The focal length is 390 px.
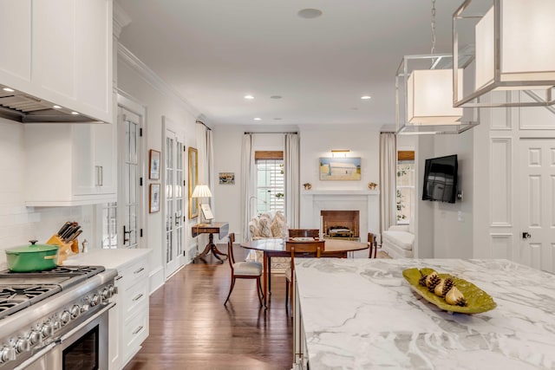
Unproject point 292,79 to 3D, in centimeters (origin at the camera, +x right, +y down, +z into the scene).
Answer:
(20, -139, 514)

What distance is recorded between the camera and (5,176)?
2324mm

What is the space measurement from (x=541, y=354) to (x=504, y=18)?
1.01m

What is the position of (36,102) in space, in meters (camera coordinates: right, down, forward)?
(-1.28, -0.44, 2.08)

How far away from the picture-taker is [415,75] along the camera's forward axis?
209cm

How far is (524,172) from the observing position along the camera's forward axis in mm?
4191

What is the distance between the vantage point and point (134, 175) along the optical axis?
4.58 m

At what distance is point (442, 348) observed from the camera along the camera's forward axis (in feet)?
3.93

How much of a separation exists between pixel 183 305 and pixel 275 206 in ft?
16.2

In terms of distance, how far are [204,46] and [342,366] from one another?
11.7 feet

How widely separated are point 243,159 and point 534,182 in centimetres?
614

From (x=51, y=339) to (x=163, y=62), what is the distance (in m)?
3.41

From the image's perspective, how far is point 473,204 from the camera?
4160mm

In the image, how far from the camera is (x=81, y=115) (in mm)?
2365

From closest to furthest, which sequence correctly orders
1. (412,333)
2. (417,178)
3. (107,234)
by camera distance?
1. (412,333)
2. (107,234)
3. (417,178)

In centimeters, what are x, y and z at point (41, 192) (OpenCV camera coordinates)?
(-150, 5, 248)

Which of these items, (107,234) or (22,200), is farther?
(107,234)

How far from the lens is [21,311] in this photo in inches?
63.4

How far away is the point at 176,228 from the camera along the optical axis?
6.29 meters

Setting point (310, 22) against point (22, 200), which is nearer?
point (22, 200)

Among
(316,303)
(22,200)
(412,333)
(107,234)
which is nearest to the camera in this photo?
(412,333)

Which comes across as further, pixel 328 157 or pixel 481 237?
pixel 328 157

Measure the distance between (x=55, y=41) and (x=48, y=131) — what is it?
68cm
